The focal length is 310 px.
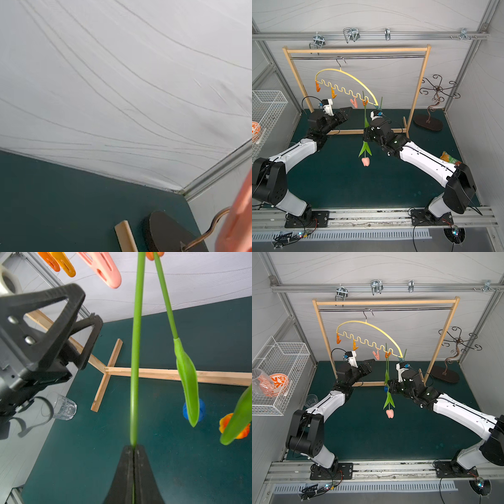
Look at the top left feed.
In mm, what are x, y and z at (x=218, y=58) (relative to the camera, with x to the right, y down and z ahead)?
(156, -106, 506)

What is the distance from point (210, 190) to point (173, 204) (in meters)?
0.141

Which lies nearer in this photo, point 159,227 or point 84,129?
point 84,129

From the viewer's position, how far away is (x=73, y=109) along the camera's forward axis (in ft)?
1.618

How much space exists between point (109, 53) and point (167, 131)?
0.813 ft

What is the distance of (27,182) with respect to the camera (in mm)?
469

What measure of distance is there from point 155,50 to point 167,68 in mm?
46

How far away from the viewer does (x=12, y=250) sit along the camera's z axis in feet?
1.279

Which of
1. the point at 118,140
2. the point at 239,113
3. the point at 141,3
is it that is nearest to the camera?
the point at 141,3

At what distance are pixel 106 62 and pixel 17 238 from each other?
24.7cm

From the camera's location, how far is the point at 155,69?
1.585 ft

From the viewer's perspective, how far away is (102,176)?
61.6cm

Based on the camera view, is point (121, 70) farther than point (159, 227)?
No

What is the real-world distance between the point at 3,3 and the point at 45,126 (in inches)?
7.79

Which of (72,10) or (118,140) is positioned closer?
(72,10)

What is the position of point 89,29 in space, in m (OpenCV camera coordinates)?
(-0.044, -0.113, 0.397)

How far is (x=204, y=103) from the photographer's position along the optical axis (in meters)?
0.593

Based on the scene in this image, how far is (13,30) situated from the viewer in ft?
1.209

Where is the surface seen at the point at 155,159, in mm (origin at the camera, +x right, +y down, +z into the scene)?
(69, 71, 694)

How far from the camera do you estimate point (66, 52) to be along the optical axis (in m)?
0.411

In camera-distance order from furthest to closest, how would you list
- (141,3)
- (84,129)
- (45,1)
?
(84,129) → (141,3) → (45,1)

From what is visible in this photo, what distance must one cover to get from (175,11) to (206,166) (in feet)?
1.617

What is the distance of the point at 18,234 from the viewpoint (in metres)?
0.409
